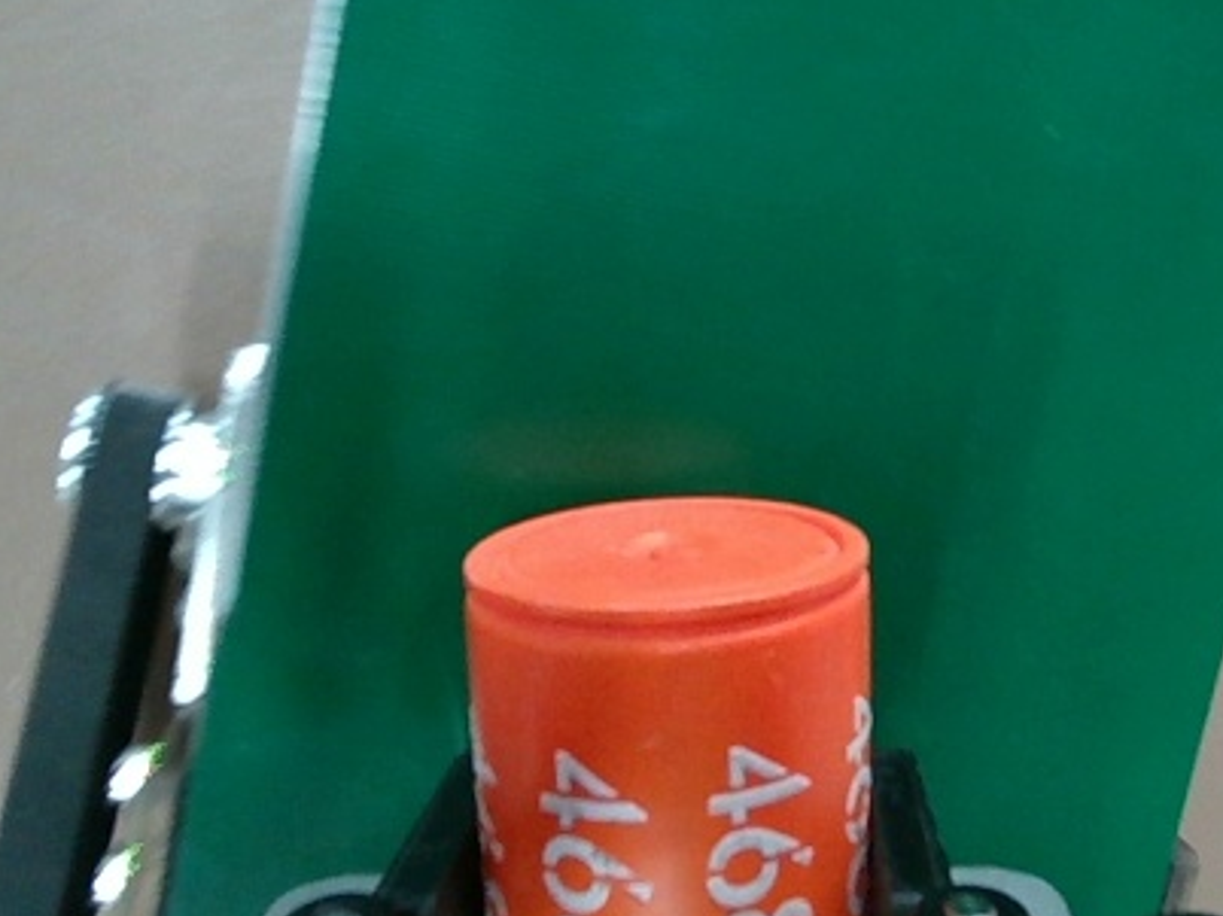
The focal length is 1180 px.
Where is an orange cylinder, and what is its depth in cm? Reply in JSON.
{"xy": [667, 646], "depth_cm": 11.5}
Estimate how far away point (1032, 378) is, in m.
0.17
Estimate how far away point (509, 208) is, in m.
0.15
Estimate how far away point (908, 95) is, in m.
0.16
